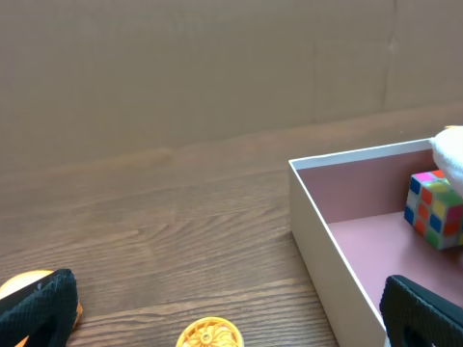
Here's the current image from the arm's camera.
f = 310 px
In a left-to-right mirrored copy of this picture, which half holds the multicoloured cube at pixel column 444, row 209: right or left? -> left
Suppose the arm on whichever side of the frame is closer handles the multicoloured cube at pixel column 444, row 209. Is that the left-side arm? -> no
